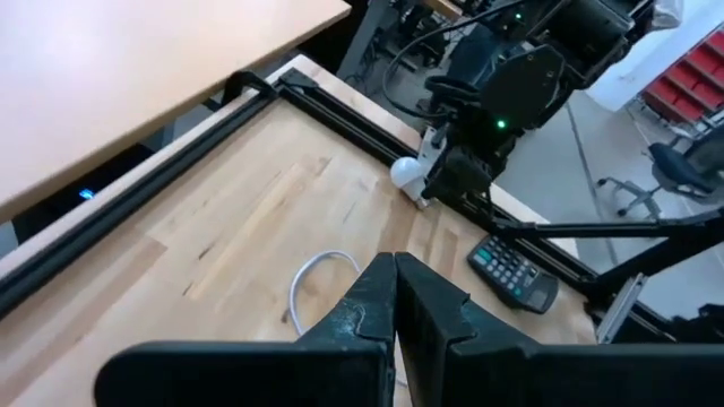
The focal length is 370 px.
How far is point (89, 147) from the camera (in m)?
0.418
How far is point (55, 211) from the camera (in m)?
0.394
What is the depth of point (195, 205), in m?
0.453
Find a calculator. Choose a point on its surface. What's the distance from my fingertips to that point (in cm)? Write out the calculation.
Where the fingertips would meet: at (398, 270), depth ≈ 11.0 cm
Calculator: at (524, 286), depth ≈ 62.0 cm
Ahead = object depth − fingertip depth = 62.0 − 11.0 = 51.0 cm
Right of the fingertips ≈ 26.1 cm
Down from the fingertips ≈ 11.7 cm
Straight-line distance = √(ahead² + right² + down²) = √(51.0² + 26.1² + 11.7²) = 58.5 cm
